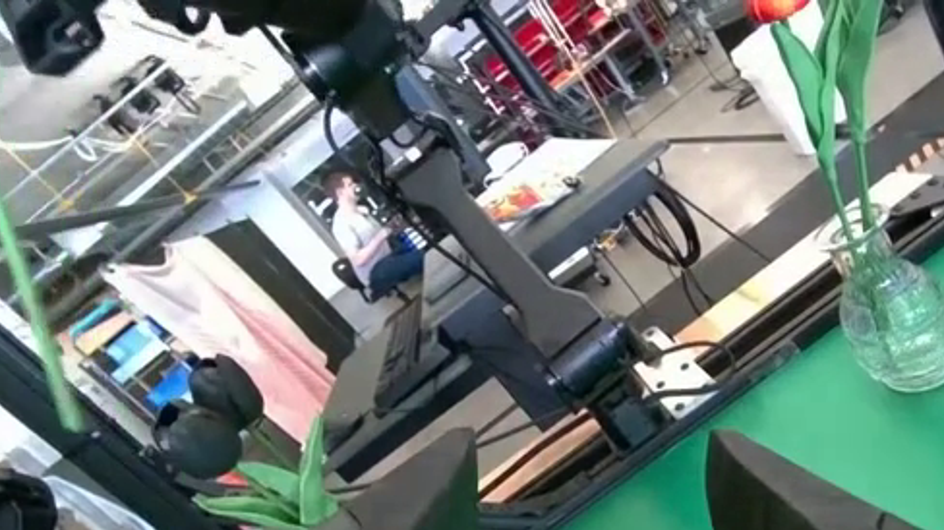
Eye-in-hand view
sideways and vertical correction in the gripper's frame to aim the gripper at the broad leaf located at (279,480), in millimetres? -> left 164 millimeters, then down 146 millimeters
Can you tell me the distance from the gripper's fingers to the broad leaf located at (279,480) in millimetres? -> 314 millimeters
